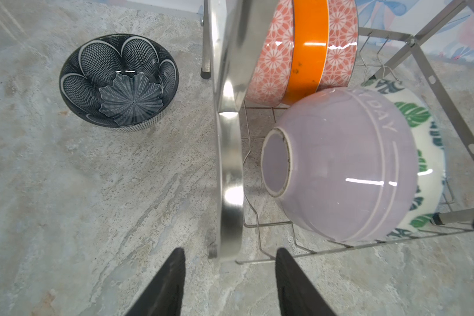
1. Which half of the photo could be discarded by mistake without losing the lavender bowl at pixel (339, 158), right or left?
Left.
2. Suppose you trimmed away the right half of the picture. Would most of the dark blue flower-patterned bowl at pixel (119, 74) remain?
Yes.
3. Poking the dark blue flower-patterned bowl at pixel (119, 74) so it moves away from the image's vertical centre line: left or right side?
Right.
